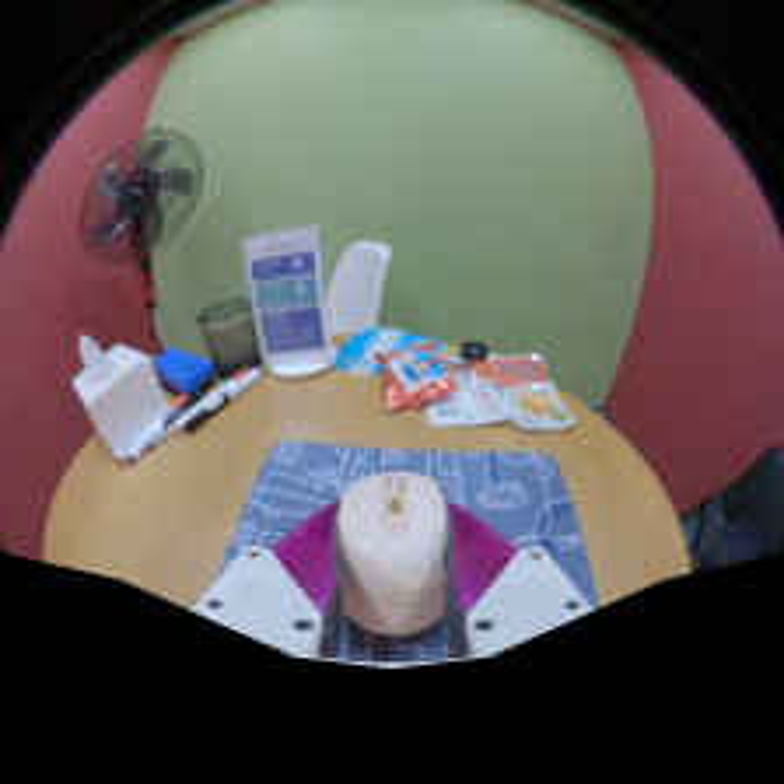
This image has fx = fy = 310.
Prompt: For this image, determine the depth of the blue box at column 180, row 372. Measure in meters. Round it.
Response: 0.36 m

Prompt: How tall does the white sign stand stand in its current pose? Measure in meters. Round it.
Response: 0.19 m

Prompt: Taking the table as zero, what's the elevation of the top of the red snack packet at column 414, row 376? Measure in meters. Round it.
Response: 0.03 m

